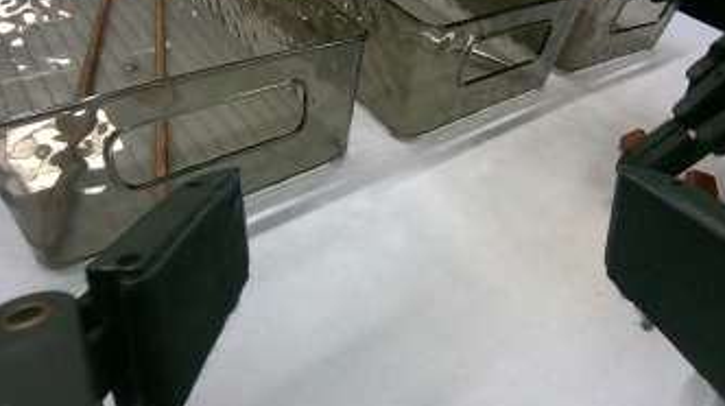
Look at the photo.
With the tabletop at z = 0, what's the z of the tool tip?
Roughly 0.099m

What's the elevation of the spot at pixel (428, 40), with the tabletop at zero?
Roughly 0.069m

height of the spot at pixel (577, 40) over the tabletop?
Roughly 0.032m

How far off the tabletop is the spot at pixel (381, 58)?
Roughly 0.043m

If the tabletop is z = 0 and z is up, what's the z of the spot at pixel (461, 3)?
Roughly 0.019m

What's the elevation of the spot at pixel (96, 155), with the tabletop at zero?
Roughly 0.052m

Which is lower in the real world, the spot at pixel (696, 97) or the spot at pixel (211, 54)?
The spot at pixel (211, 54)

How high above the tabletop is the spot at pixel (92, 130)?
Roughly 0.063m

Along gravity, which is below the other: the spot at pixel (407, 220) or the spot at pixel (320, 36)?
The spot at pixel (407, 220)

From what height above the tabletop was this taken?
Roughly 0.177m

